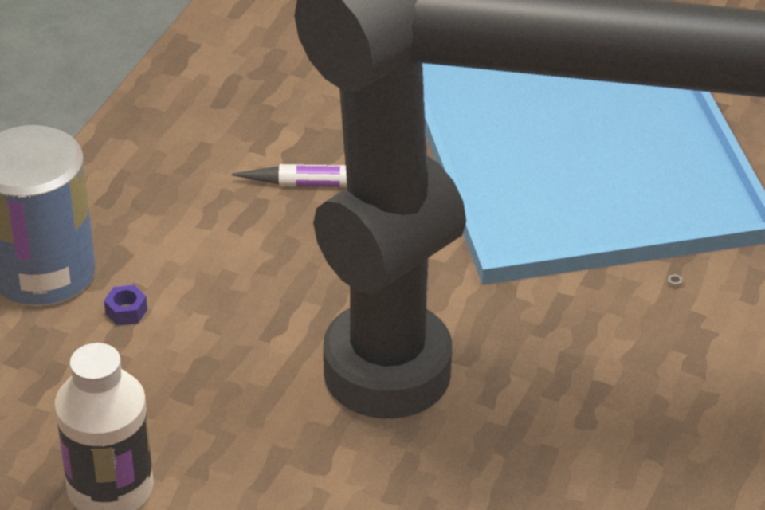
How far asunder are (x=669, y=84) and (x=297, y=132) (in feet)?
1.48

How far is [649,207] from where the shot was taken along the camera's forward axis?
1.50 m

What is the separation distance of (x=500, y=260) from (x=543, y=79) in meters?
0.22

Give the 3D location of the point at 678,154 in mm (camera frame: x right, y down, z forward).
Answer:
(227, -77, 1546)

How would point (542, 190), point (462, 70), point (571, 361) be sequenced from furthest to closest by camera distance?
point (462, 70), point (542, 190), point (571, 361)

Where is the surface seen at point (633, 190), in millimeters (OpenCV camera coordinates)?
(189, -48, 1513)

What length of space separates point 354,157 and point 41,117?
1.43 metres

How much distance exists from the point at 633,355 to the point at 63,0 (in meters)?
1.57

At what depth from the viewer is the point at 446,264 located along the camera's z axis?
1.46 meters

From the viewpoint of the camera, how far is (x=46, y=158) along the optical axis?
4.483 feet

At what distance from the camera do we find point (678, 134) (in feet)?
5.13

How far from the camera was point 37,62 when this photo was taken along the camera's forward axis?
8.757ft

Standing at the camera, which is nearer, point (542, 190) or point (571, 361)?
point (571, 361)

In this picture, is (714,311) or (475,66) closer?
(475,66)

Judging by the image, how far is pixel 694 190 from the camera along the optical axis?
1.51m

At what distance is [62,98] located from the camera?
2613mm

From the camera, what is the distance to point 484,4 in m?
1.16
